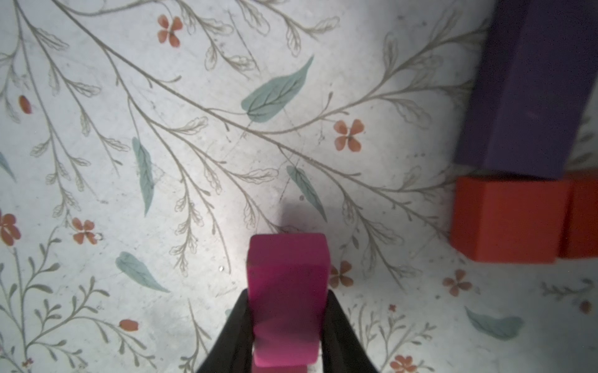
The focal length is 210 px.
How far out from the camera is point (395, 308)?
10.1 centimetres

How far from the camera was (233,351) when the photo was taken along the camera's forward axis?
0.063 metres

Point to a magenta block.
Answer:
(287, 271)

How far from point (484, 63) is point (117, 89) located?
15.0cm

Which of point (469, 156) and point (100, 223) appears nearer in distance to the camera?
point (469, 156)

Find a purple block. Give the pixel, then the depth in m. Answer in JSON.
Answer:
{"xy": [530, 87], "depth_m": 0.068}

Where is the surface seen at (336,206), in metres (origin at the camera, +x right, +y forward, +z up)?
(0.021, 0.095, -0.010)

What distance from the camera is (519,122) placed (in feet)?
0.229

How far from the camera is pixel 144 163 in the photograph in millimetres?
98

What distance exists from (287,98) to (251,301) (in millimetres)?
77

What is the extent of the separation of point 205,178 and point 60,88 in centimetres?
7.6

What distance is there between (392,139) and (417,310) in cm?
7.8

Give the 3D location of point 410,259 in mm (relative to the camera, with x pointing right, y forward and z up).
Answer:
(55, 96, -33)

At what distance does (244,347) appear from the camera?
0.074 meters

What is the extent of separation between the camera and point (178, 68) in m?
0.089

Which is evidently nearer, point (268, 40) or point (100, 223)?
point (268, 40)

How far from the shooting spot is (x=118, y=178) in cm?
10.0

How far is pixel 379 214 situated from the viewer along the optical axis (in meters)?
0.094
